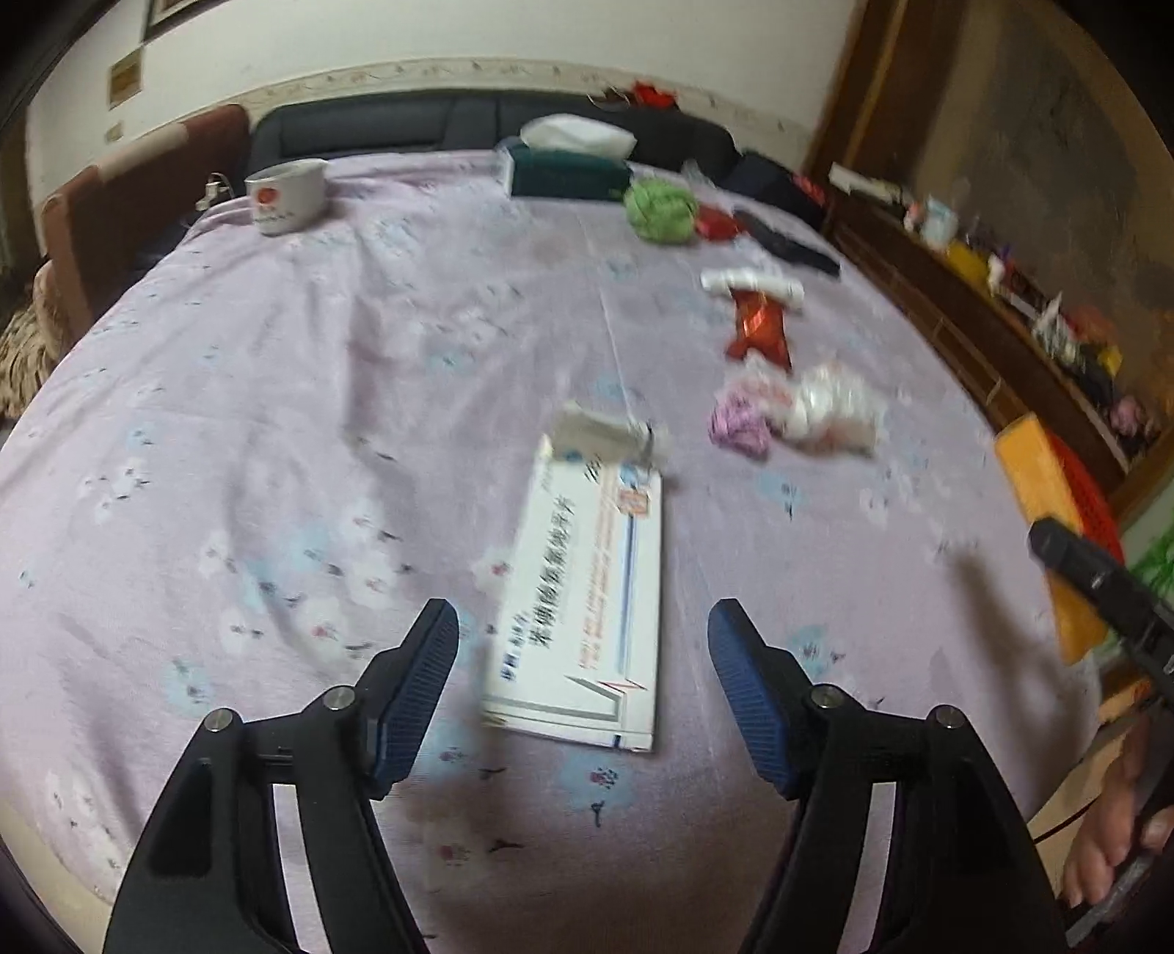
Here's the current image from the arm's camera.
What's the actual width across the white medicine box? Maybe 2.2 inches.
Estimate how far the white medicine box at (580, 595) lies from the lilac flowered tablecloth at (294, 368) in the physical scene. Estimated: 7.6 inches.
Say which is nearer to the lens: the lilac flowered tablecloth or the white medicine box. It looks like the white medicine box is nearer.
